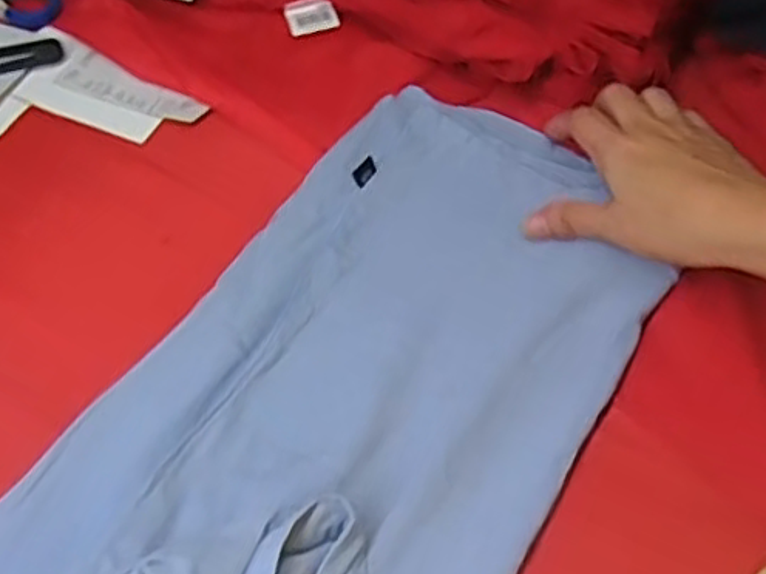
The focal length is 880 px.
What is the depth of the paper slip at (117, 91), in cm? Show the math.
Opposite edges: (48, 32), (208, 112)
True size ≈ 11.8 cm
Size in pixels = √((208 − 48)² + (112 − 32)²) = 179 px
Distance = focal length × true size ÷ size in pixels = 880 × 11.8 ÷ 179 = 58.0 cm
